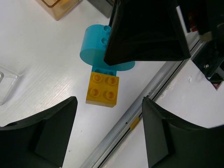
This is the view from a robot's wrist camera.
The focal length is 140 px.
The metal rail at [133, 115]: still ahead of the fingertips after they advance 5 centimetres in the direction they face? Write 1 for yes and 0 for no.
1

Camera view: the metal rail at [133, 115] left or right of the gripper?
right

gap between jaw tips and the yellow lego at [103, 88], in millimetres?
approx. 15 millimetres

